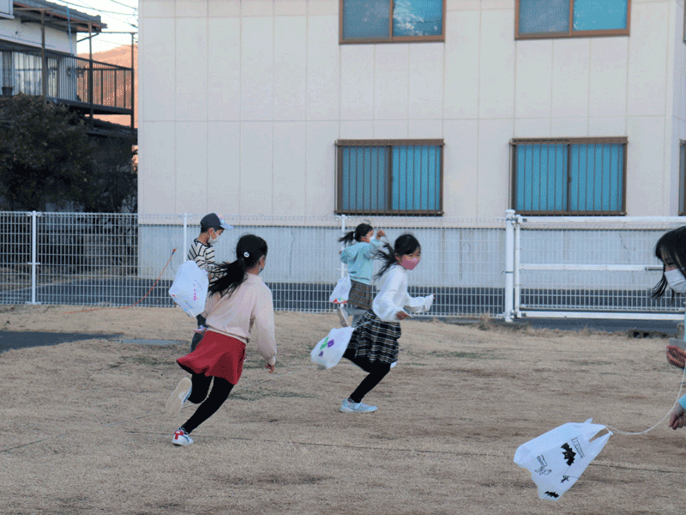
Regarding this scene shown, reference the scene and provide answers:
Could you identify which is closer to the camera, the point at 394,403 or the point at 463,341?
the point at 394,403

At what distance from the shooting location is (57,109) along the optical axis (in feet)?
133

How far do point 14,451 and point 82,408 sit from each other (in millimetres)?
2649

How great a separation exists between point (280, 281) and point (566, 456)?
20089 millimetres

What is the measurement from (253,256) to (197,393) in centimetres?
103

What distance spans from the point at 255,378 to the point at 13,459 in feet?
20.1

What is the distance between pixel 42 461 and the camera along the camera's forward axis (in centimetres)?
980

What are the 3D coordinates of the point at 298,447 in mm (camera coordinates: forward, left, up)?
(10703, 290, -1247)

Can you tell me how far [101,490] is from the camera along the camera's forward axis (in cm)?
873

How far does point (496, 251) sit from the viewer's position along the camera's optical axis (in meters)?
27.8

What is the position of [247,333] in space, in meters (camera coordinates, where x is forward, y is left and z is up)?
(10.77, 0.63, -0.50)

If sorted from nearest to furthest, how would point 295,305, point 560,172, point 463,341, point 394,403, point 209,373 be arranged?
point 209,373 < point 394,403 < point 463,341 < point 295,305 < point 560,172

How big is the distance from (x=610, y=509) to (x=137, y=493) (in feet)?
8.15

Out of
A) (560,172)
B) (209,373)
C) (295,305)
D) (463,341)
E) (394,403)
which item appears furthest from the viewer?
(560,172)

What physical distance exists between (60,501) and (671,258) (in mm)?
3306

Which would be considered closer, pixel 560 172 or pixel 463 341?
pixel 463 341

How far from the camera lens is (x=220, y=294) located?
10742mm

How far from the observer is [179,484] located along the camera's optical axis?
8.99 metres

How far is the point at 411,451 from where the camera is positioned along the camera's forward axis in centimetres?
1063

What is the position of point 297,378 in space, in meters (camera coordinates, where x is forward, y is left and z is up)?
(16.16, 0.45, -1.19)

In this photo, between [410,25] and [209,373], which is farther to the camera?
[410,25]

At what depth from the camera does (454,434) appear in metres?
11.6

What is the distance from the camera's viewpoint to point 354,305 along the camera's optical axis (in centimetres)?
1950
